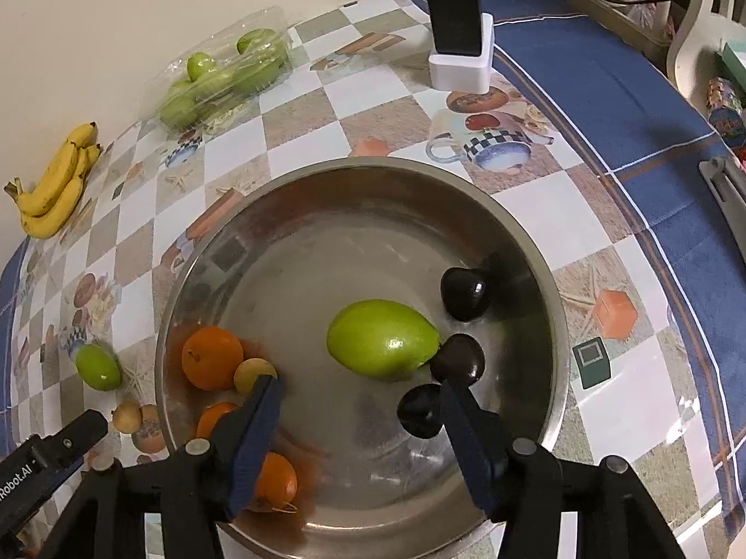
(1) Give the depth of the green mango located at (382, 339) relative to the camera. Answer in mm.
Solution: Estimated at 152 mm.
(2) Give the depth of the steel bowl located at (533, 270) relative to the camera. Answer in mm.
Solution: Estimated at 143 mm.
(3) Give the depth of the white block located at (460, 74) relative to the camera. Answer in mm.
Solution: Estimated at 215 mm.
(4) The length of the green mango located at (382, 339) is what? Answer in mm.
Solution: 56 mm.
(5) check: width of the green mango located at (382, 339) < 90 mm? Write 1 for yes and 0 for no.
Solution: 1
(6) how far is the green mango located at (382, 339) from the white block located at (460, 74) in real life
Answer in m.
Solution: Just about 0.217 m.
